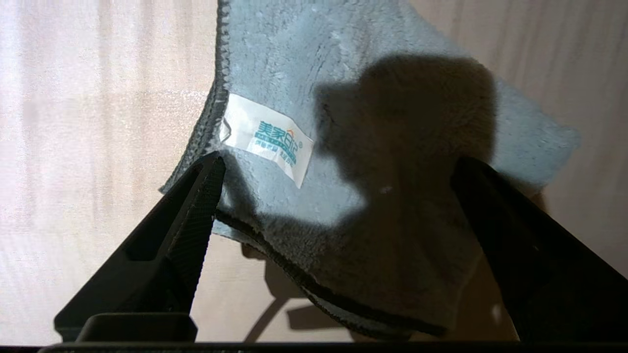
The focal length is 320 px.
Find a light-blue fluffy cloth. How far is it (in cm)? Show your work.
Pixel: (400, 107)
Endpoints: (269, 256), (434, 28)
Size in the image = √((434 − 269)² + (256 − 28)²) = 281 px
True size ≈ 11.5 cm
Distance = focal length × true size ÷ size in the image = 320 × 11.5 ÷ 281 = 13.1 cm
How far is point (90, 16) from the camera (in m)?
0.147
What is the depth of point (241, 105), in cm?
12.0
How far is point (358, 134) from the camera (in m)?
0.122
